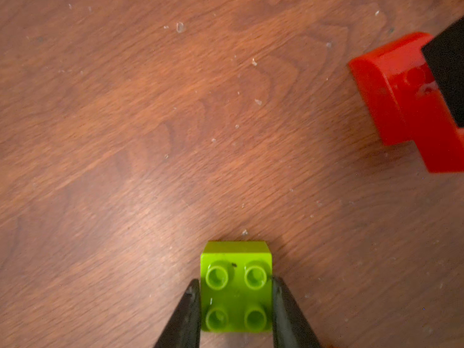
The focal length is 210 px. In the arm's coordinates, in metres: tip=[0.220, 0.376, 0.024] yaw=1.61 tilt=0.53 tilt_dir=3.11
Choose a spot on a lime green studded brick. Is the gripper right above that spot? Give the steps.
Lime green studded brick: at (235, 262)
Going straight down, the gripper lands at: (239, 291)
Error right in the image ≈ -0.002 m
Error up in the image ≈ 0.013 m
Image right, in the arm's axes = (cos(yaw), sin(yaw)) = (cos(1.61), sin(1.61)) = (-0.039, 0.999)
Image up, in the arm's axes = (-sin(yaw), cos(yaw)) = (-0.999, -0.039)
Move = error right × image right + error up × image up = -0.002 × (-0.039, 0.999) + 0.013 × (-0.999, -0.039) = (-0.013, -0.003) m
Goal = tip + move = (0.220, 0.376) + (-0.013, -0.003) = (0.207, 0.373) m
Length of the move = √((-0.013)² + (-0.003)²) = 0.013 m
Lined up (within 0.02 m)? 0.013 < 0.02, so yes
